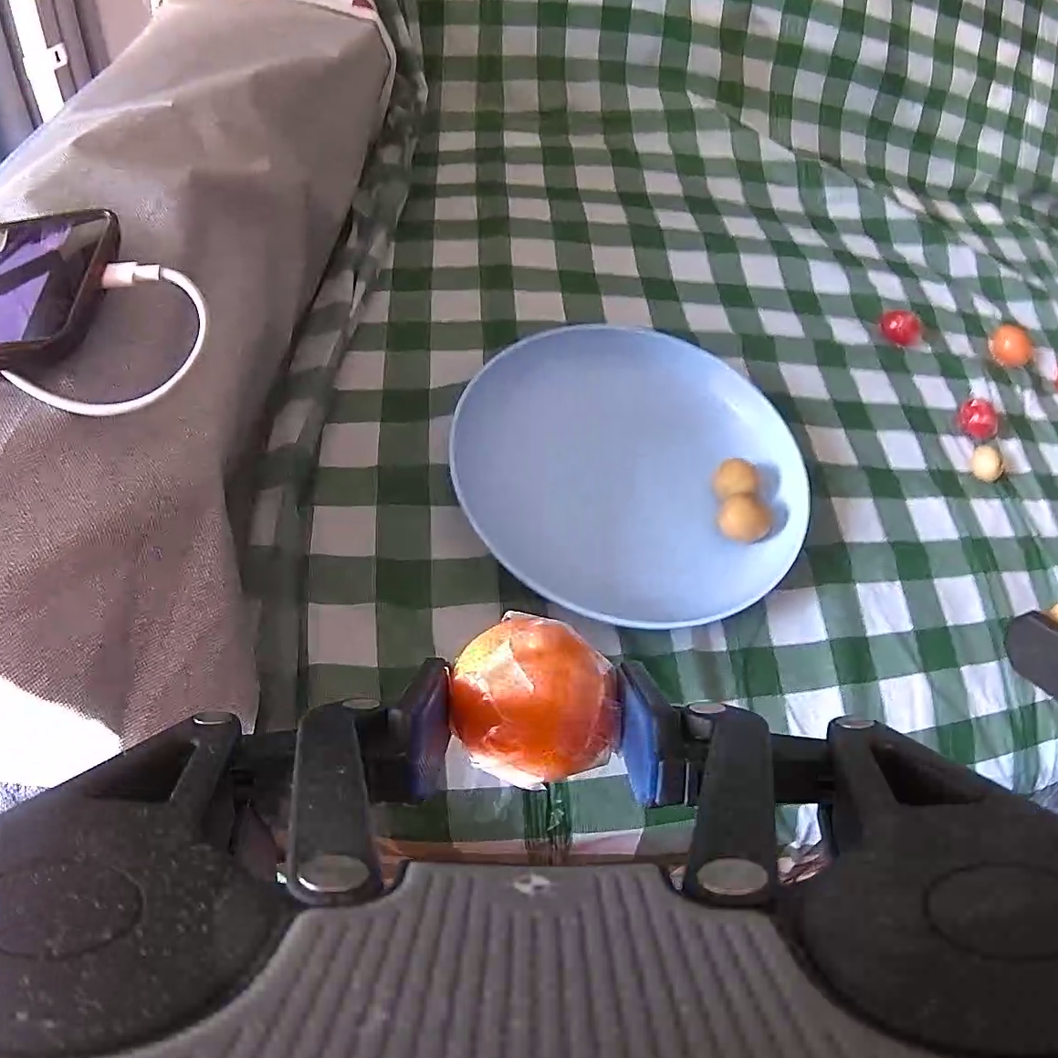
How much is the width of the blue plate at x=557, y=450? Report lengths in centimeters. 19.5 centimeters.
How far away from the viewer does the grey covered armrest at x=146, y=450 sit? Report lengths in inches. 8.2 inches.
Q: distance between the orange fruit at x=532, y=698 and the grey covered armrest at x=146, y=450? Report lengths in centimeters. 16.8 centimeters.
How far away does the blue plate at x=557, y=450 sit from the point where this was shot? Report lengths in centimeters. 37.1 centimeters.
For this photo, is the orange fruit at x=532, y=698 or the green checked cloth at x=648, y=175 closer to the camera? The orange fruit.
